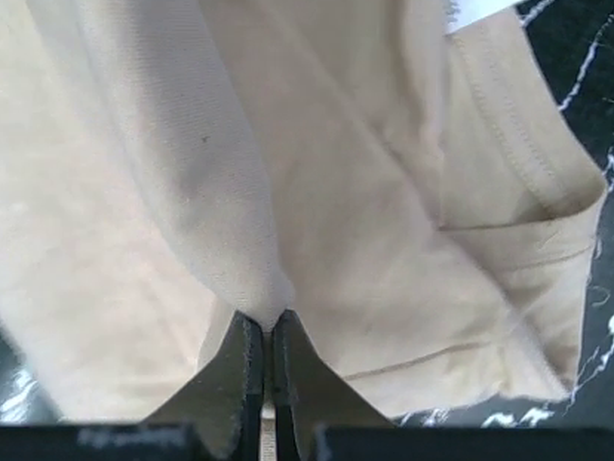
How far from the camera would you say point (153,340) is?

Approximately 25.0 centimetres

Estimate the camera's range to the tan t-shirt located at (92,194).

Approximately 23.2 centimetres

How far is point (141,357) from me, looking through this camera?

Approximately 25.4 centimetres

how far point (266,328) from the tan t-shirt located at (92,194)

Approximately 13.6 centimetres

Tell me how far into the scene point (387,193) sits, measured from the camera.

Approximately 22.7 centimetres

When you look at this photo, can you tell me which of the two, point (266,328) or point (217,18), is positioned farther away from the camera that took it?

Point (217,18)

